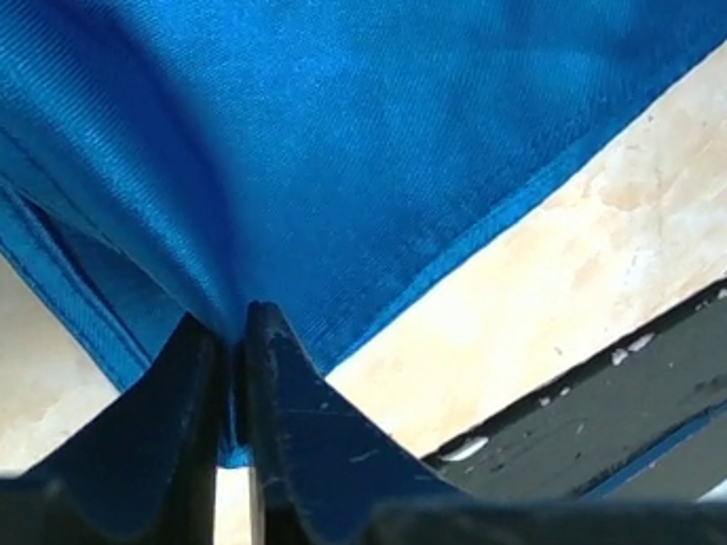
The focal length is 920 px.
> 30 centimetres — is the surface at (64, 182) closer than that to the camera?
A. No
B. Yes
B.
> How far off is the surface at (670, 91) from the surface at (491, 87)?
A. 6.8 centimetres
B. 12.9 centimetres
A.
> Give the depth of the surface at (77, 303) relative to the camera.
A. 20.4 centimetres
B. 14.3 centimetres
B.
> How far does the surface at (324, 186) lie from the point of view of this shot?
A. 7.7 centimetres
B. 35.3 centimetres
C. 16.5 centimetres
C.
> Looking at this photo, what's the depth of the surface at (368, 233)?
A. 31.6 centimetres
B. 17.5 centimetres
B.
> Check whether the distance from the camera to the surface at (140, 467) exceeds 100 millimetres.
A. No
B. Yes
A.
